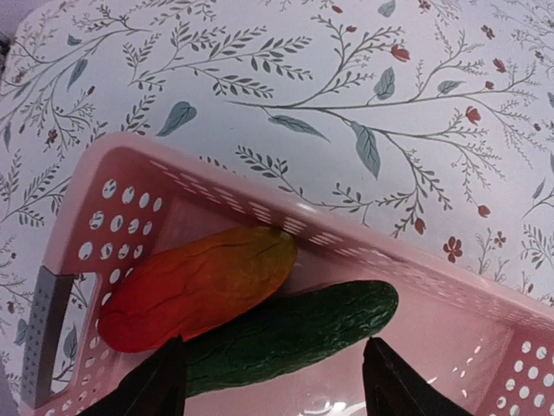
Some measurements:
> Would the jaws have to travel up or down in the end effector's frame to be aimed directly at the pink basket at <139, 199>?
Move up.
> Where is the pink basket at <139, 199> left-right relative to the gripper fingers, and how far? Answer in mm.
69 mm left, more or less.
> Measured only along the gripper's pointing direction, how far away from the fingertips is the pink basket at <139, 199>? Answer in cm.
About 6.5 cm.
